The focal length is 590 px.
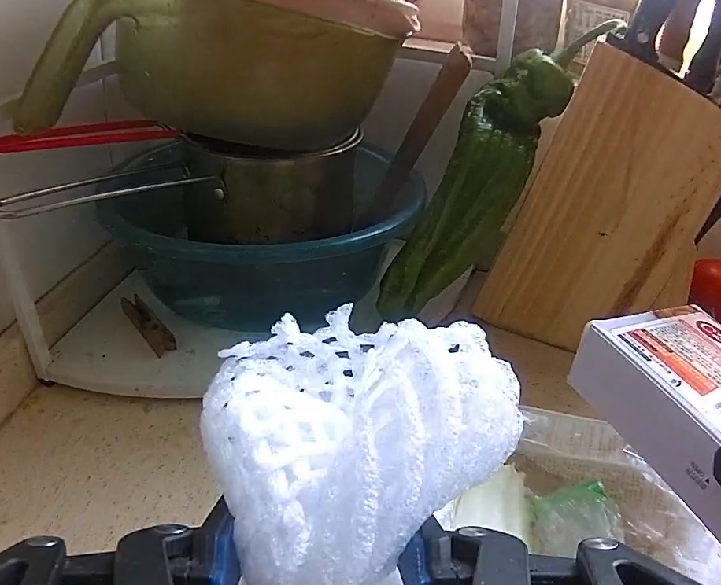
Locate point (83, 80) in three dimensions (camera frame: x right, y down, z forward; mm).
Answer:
(-146, -119, 278)

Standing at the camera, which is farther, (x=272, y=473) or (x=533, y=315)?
(x=533, y=315)

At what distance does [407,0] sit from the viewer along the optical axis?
492 millimetres

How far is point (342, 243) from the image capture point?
12.42 inches

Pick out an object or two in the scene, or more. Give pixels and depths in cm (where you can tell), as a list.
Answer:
- knife block (615,189): 33.5 cm
- foam net (356,450)
- bench (64,472): 27.5 cm

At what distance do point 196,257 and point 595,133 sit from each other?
240 millimetres

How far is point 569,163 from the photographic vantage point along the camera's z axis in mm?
340

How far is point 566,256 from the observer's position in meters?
0.369

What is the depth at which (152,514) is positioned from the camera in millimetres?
260

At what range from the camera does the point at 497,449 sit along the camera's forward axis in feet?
0.399

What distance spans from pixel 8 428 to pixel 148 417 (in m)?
0.088

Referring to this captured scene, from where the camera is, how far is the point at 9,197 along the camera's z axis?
10.02 inches

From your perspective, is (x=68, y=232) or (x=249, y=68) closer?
(x=249, y=68)

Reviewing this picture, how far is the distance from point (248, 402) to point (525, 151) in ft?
0.941

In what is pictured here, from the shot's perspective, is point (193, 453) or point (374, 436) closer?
point (374, 436)

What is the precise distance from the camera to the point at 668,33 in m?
0.307

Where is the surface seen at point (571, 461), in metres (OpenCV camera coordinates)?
(0.113, 0.086, 0.288)

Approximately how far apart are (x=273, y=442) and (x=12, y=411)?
0.895 feet
